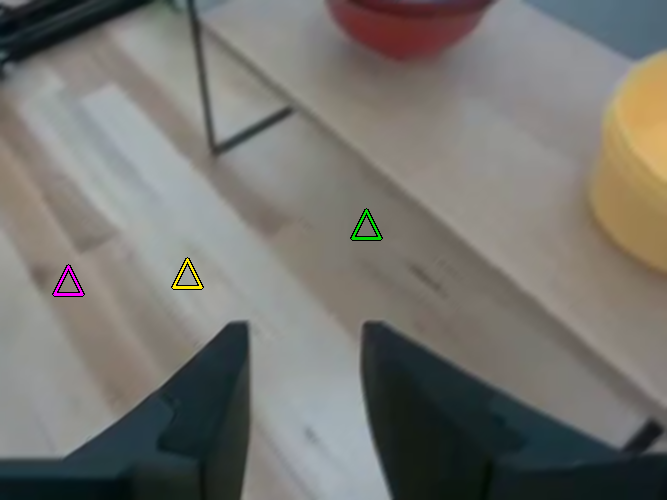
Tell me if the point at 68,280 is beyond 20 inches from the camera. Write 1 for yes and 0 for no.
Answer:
0
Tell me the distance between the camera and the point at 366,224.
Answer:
19 inches
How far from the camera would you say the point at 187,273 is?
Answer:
17 inches
